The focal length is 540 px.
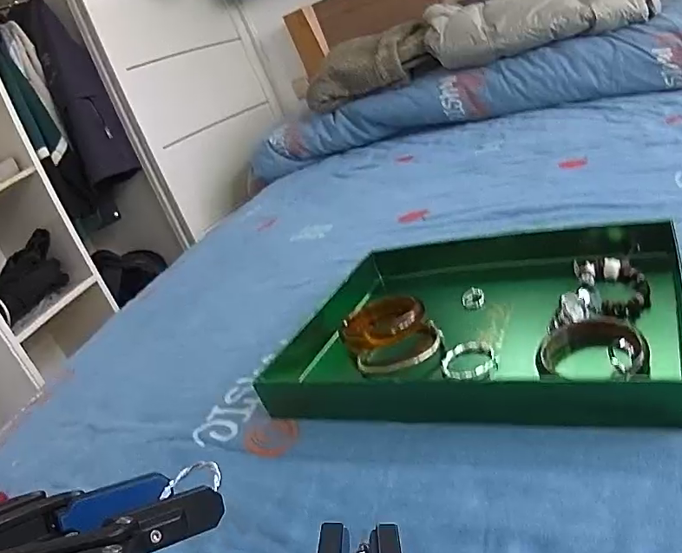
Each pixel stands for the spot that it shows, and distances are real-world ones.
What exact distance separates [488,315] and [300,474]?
197 mm

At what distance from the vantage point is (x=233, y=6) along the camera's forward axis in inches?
78.00

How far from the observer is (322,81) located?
1.45 meters

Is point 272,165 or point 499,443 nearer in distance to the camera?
point 499,443

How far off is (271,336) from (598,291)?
1.032 feet

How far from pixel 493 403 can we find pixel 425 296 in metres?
0.20

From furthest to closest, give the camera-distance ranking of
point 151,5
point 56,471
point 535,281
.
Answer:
point 151,5 → point 56,471 → point 535,281

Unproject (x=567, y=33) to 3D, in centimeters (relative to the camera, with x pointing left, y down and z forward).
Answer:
(-52.4, -61.7, 112.0)

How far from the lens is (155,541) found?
17.3 centimetres

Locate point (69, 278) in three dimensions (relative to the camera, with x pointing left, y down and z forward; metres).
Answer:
(0.811, -0.029, 1.471)

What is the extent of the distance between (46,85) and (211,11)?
2.455 feet

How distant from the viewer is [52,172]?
139.3 cm

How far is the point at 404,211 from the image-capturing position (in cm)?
75.6

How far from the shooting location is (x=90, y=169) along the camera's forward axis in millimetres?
1454

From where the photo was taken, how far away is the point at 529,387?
0.28m

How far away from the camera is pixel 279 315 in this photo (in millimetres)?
580

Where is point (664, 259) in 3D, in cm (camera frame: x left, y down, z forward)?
(-27.0, -2.8, 39.6)

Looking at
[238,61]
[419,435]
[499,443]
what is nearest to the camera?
[499,443]

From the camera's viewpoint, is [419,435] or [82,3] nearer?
[419,435]

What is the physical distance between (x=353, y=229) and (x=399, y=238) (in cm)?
12.3

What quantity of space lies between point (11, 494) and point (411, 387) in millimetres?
485

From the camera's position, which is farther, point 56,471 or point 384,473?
point 56,471

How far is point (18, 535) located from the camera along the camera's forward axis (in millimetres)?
183
